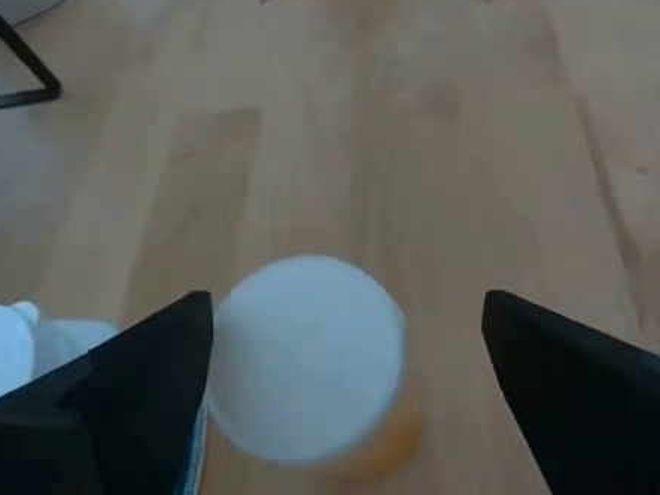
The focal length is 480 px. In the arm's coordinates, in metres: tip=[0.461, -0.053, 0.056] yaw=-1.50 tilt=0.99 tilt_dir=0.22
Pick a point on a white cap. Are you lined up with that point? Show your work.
White cap: pixel (306, 360)
Where the gripper would land if lowered vertically: (351, 315)
Offset right in the image ≈ -0.010 m
Offset up in the image ≈ -0.012 m
Image right, in the arm's axes = (cos(yaw), sin(yaw)) = (cos(-1.50), sin(-1.50)) = (0.071, -0.997)
Image up, in the arm's axes = (-sin(yaw), cos(yaw)) = (0.997, 0.071)
Move = offset right · image right + offset up · image up = -0.010 · (0.071, -0.997) + (-0.012) · (0.997, 0.071) = (-0.013, 0.009) m
Goal = tip + move = (0.461, -0.053) + (-0.013, 0.009) = (0.448, -0.044) m
Length of the move = √((-0.013)² + 0.009²) = 0.016 m
Lined up (within 0.02 m)? 0.016 < 0.02, so yes
